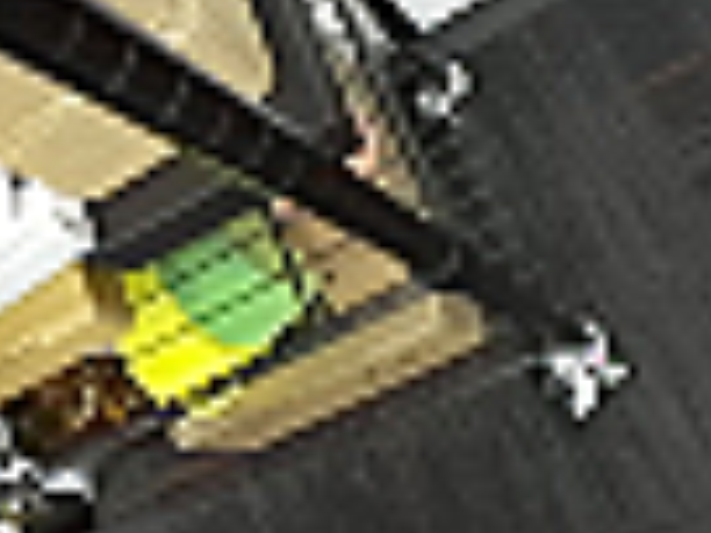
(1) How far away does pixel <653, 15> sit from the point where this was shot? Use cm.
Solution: 110.2
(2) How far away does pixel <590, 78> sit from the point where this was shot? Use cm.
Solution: 111.3
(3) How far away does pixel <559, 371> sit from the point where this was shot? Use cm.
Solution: 98.8
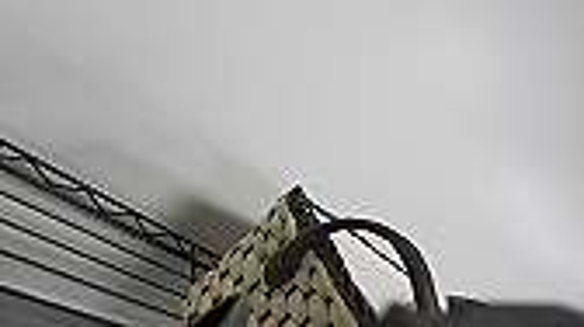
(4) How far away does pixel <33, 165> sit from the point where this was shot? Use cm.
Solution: 36.4
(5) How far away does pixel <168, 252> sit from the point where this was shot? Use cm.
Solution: 47.8
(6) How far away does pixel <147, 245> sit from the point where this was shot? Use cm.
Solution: 46.3
